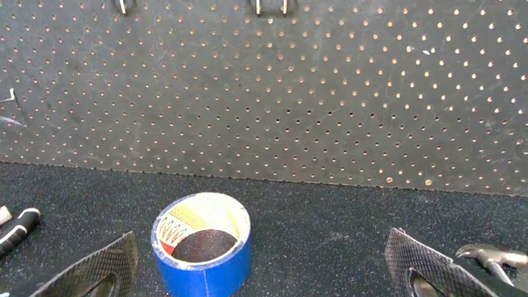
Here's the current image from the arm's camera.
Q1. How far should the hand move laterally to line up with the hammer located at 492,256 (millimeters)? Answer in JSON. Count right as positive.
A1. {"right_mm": 218}

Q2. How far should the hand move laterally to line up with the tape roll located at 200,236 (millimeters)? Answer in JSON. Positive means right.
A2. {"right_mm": -71}

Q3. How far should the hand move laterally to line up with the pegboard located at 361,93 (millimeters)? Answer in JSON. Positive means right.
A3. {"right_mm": 112}

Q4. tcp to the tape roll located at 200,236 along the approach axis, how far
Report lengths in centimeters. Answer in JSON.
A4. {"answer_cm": 14.3}

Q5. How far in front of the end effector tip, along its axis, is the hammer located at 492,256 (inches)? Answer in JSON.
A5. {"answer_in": 4.3}

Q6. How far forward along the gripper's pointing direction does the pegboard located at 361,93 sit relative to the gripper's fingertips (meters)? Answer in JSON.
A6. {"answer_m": 0.241}

